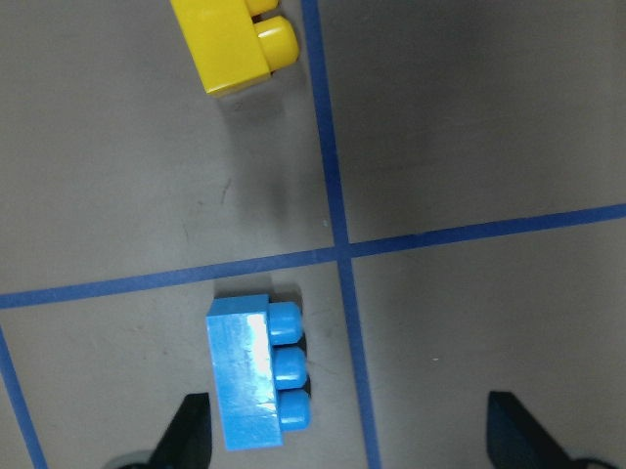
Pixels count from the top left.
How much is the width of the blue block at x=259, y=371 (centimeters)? 5.6 centimeters
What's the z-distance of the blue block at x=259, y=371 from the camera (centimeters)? 27.7 centimeters
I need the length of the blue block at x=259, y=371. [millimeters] 96 millimeters
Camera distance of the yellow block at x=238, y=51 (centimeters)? 23.6 centimeters
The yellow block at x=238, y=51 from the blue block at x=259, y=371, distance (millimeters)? 185 millimeters
